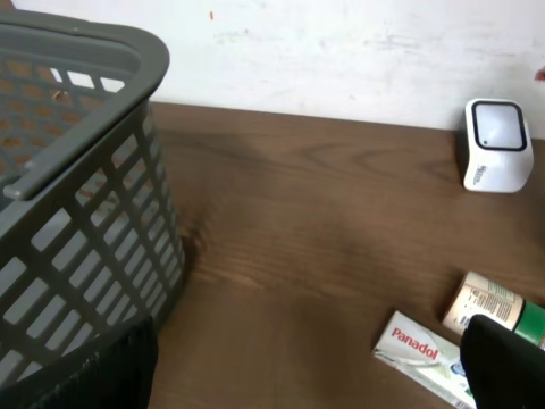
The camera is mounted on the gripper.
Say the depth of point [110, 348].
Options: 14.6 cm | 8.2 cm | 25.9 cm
8.2 cm
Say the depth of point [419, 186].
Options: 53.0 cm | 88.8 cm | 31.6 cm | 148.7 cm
53.0 cm
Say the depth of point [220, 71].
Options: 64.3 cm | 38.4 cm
64.3 cm
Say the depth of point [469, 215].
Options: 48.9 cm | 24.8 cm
48.9 cm
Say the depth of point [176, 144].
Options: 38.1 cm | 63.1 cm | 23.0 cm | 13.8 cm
63.1 cm
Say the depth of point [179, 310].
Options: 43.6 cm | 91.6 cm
43.6 cm
